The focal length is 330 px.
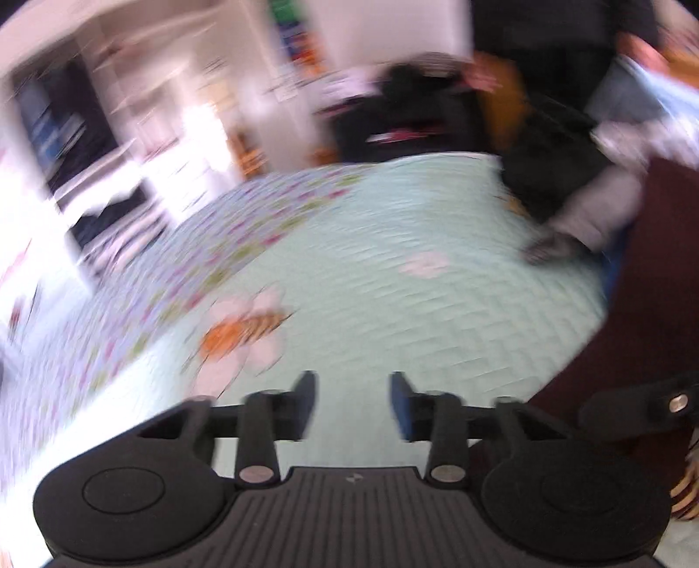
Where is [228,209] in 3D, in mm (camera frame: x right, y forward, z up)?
(-368, 881, 272)

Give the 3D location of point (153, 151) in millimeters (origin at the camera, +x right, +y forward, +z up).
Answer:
(-1252, 1598, 940)

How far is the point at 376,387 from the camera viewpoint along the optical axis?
23.7 centimetres

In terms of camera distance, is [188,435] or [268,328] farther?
[268,328]

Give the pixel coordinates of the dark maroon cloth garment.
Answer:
(647,314)

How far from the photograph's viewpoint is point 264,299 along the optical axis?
15.37 inches

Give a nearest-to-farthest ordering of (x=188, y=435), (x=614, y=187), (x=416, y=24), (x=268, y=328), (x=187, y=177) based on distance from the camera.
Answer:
(x=188, y=435), (x=614, y=187), (x=268, y=328), (x=416, y=24), (x=187, y=177)

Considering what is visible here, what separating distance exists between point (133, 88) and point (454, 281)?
2.690 meters

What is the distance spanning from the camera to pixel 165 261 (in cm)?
72.0

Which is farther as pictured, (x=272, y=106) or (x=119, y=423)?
(x=272, y=106)

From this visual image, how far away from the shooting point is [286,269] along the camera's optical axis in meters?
0.431

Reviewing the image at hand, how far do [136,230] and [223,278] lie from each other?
1.692 m

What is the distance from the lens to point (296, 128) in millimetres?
2206

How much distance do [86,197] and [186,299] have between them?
1.855 metres

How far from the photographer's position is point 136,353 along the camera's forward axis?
40.5 centimetres

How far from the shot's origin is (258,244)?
552 millimetres

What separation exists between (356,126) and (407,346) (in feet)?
4.788

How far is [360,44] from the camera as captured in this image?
5.379 ft
